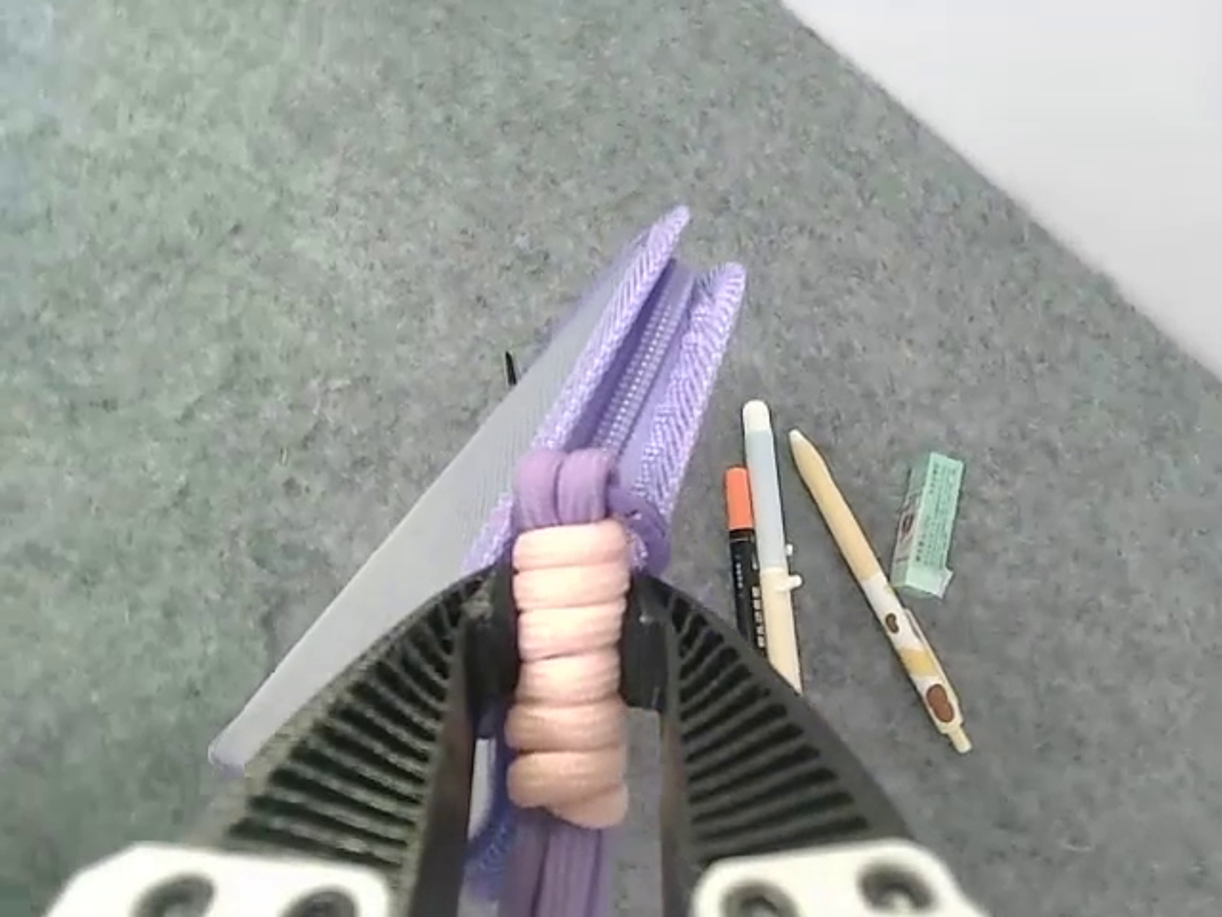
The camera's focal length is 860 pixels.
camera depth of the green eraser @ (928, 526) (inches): 13.7
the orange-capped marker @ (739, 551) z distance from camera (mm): 341
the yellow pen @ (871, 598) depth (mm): 348
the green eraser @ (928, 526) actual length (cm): 6.0
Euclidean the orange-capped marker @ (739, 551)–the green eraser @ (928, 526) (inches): 3.1
